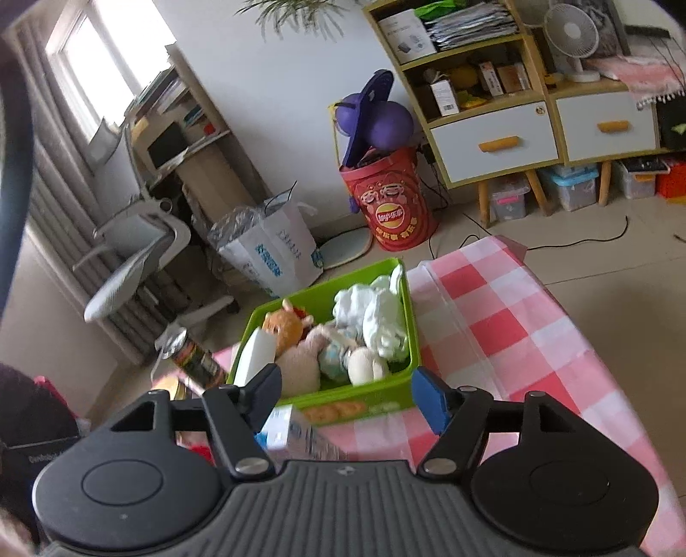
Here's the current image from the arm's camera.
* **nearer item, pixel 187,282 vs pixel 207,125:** Pixel 207,125
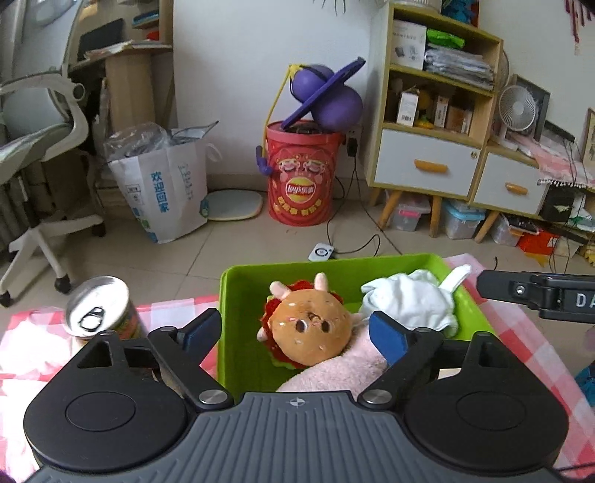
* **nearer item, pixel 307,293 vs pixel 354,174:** Pixel 307,293
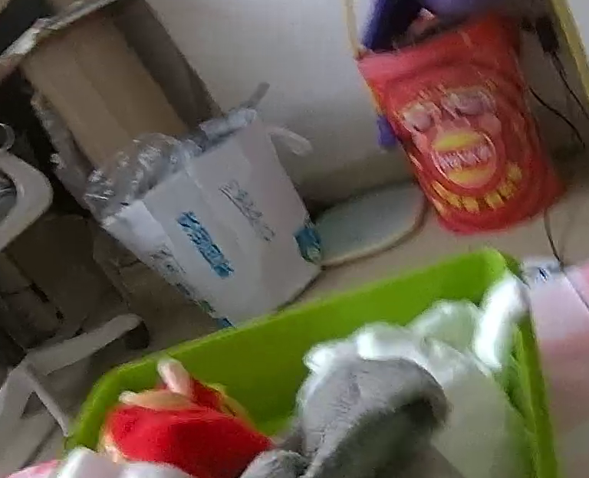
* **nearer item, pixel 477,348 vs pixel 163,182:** Pixel 477,348
